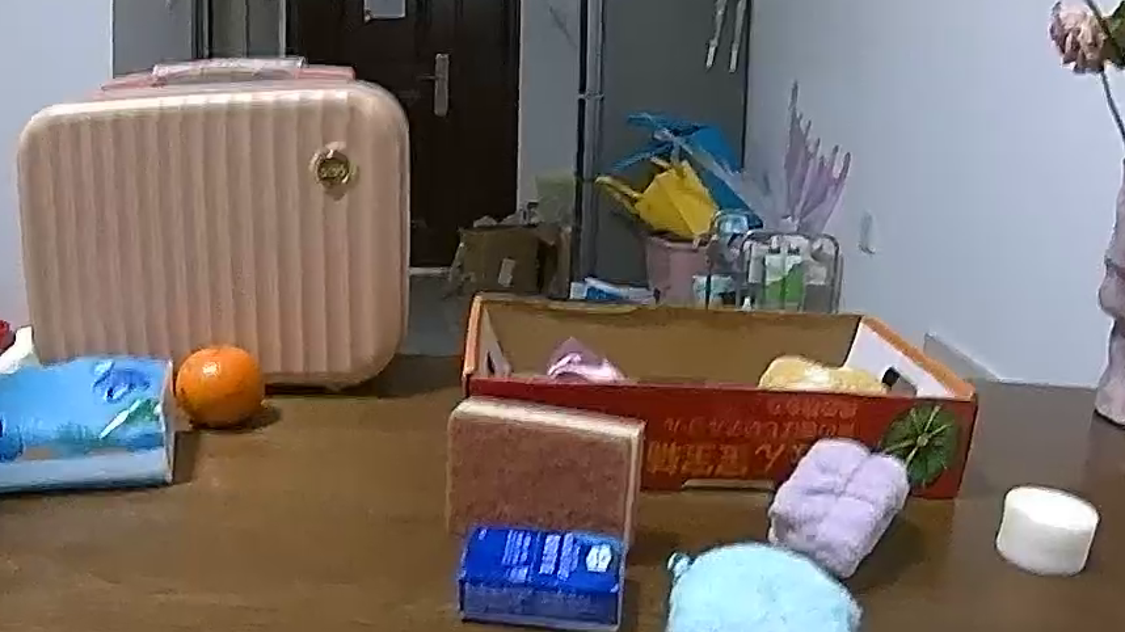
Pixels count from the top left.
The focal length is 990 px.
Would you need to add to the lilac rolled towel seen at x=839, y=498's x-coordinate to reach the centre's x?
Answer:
No
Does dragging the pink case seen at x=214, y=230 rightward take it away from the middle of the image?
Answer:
No
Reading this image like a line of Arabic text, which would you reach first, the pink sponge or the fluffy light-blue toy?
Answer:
The fluffy light-blue toy
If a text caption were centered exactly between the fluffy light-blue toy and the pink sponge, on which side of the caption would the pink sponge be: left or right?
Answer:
Left
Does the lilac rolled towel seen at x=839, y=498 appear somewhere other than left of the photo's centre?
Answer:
Yes
